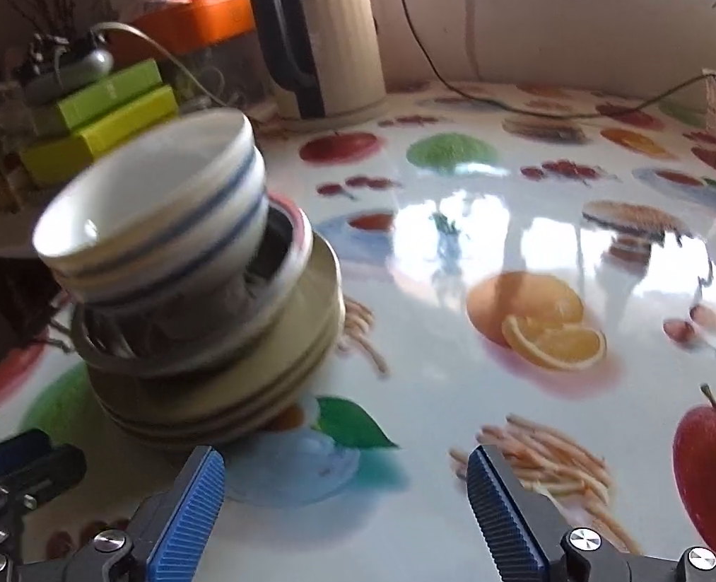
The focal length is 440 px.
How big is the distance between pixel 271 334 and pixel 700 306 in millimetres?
243

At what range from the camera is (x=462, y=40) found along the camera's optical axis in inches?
22.99

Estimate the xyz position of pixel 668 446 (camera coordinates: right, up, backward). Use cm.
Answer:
(13.5, -6.2, -14.4)

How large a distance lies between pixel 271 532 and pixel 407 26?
2.279ft

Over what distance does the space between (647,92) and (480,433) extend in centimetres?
63.7

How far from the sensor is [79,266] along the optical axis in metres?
0.135

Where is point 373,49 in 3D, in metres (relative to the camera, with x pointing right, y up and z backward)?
(0.021, 0.297, -0.475)

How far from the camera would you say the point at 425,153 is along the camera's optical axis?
0.396m

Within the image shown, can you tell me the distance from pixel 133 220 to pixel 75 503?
15.0 cm

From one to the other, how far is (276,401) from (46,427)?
0.539ft

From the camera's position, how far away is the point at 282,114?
1.709 feet

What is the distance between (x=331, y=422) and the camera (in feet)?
0.613

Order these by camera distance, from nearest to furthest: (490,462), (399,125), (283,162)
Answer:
(490,462), (283,162), (399,125)

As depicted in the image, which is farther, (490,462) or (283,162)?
(283,162)

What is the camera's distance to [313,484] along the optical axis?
16.4 cm

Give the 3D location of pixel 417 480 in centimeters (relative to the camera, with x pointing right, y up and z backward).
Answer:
(2.4, -7.4, -15.9)

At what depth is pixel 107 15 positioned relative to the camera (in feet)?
1.799

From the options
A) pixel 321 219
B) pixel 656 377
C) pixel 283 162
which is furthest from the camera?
pixel 283 162

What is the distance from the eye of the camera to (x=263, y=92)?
0.717 metres

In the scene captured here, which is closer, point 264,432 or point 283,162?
point 264,432

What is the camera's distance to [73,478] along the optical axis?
0.465ft

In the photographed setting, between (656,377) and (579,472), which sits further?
(656,377)

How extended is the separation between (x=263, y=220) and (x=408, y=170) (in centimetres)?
21.9
